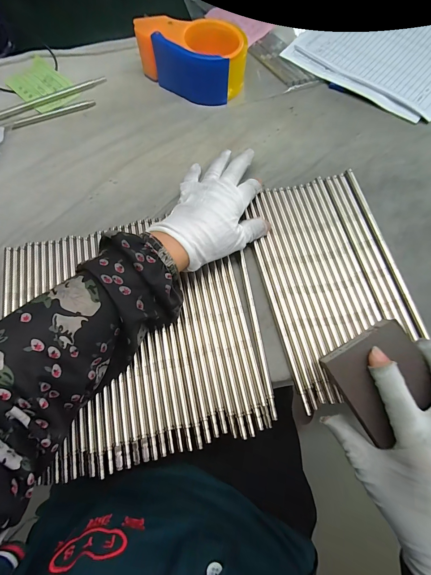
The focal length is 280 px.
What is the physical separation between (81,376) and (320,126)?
0.40 meters

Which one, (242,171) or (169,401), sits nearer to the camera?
(169,401)

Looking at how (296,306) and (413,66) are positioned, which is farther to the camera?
(413,66)

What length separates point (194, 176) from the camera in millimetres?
327

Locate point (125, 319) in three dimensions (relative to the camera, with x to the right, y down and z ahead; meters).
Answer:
(-0.069, 0.024, 0.216)

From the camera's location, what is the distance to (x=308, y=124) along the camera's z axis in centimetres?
37.0

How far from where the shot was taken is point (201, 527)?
230 mm

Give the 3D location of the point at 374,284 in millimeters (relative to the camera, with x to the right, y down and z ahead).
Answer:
(165, -3, 289)

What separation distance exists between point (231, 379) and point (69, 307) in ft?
0.51

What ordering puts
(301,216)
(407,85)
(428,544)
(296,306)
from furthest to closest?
(407,85) > (301,216) > (296,306) > (428,544)

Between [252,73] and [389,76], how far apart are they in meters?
0.19

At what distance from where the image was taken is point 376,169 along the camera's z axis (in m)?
0.34

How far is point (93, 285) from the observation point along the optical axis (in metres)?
0.21

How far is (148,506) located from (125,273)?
20.4 cm

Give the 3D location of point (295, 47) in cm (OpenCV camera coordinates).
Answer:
(11.7, -35.0, 40.8)

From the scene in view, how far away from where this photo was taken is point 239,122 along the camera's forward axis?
14.79 inches

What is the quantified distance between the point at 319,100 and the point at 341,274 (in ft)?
0.84

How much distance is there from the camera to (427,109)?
1.190ft

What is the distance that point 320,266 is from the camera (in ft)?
0.97

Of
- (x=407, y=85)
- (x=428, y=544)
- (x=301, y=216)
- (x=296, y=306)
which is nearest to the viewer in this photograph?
(x=428, y=544)

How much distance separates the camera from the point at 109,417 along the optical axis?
0.26m

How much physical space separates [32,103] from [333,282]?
0.47 meters

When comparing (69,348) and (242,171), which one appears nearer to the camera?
(69,348)
